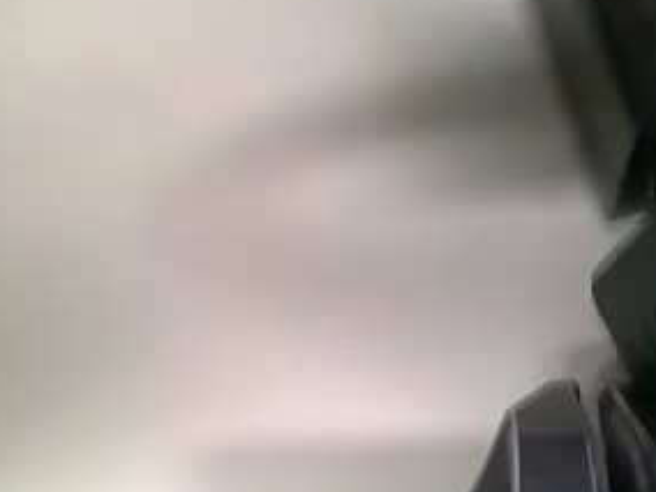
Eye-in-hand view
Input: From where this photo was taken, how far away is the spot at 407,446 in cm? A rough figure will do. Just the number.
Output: 10
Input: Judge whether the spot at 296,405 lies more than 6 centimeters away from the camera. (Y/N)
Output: Y.
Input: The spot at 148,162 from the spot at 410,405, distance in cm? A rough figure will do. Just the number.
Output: 5
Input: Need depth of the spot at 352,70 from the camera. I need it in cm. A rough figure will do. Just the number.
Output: 12
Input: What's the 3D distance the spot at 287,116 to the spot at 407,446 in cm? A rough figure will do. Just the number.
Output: 4
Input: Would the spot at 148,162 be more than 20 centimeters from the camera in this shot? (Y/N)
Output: N.
